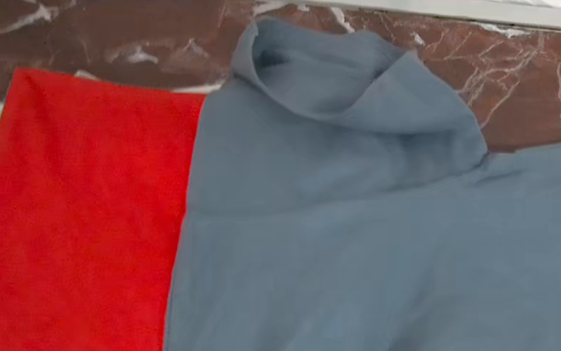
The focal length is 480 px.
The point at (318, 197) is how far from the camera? It's about 32.8 centimetres away.
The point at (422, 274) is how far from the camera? It's about 33.0 centimetres away.
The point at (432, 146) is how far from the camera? It's about 36.1 centimetres away.
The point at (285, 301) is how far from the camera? It's about 29.1 centimetres away.
